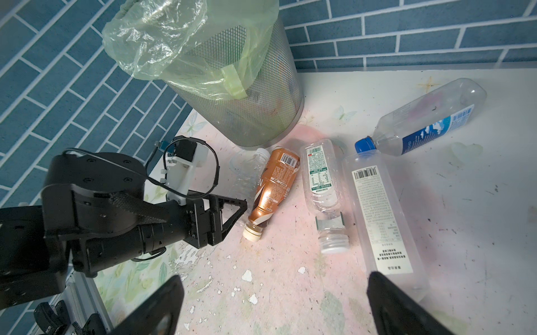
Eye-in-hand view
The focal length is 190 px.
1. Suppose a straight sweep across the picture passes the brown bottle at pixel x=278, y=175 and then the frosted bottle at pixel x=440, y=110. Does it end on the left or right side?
Right
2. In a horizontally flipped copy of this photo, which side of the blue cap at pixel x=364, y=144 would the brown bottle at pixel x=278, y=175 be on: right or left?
Right
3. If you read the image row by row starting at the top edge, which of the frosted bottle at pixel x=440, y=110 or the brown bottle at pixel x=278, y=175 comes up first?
The frosted bottle
